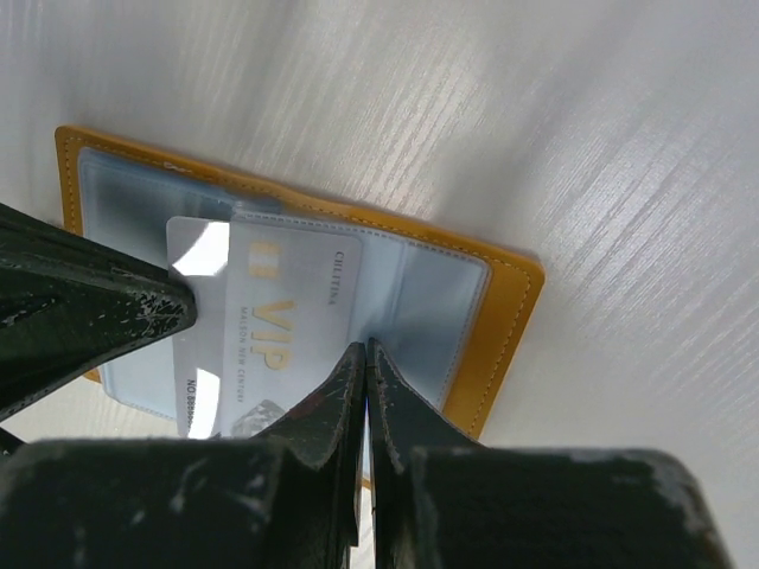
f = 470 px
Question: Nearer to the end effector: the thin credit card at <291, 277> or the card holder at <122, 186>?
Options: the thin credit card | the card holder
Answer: the thin credit card

